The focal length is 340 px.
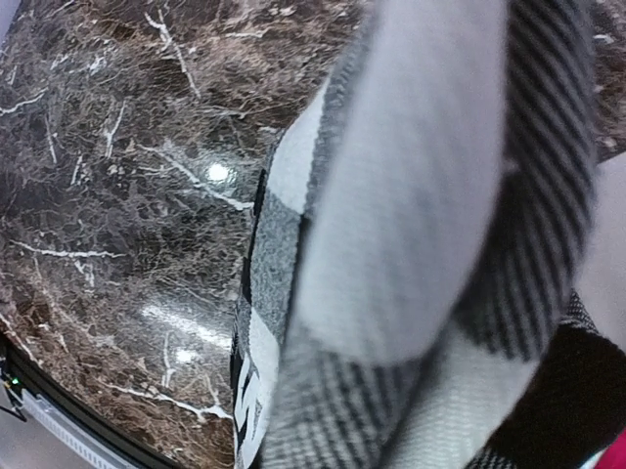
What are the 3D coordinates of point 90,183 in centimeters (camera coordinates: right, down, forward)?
(-25.7, -6.3, 34.4)

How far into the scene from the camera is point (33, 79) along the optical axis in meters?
0.379

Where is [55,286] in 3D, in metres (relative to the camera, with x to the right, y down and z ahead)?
(-0.339, 0.070, 0.366)

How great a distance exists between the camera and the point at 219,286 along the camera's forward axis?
12.11 inches

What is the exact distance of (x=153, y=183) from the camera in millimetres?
322

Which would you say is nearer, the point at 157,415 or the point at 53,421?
the point at 157,415

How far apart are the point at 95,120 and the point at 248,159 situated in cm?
22.4

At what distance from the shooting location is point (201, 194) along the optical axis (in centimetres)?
30.9

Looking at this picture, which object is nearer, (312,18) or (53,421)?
(312,18)

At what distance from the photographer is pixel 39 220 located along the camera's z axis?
372mm

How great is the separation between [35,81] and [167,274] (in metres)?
0.413

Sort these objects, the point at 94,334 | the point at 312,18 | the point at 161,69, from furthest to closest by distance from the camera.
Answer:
the point at 94,334
the point at 161,69
the point at 312,18

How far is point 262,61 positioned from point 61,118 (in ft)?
0.992

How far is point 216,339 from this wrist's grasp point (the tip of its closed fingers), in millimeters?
239

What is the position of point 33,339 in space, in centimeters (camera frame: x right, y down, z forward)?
(-42.2, 16.3, 38.7)

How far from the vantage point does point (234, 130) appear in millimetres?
300

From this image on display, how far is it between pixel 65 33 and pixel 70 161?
0.230 metres

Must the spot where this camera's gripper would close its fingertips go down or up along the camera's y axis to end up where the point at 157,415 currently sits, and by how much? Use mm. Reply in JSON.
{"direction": "down", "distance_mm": 163}

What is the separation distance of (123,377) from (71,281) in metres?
0.139

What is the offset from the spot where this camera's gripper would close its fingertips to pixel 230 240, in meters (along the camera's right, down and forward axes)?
(-0.068, -0.047, 0.210)

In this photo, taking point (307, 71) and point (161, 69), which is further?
point (161, 69)

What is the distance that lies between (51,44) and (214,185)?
419 millimetres

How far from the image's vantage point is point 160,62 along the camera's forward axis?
31.9cm

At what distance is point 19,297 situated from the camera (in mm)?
393

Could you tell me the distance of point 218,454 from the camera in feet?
1.040

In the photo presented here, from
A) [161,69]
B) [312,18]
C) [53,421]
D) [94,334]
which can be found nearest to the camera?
[312,18]
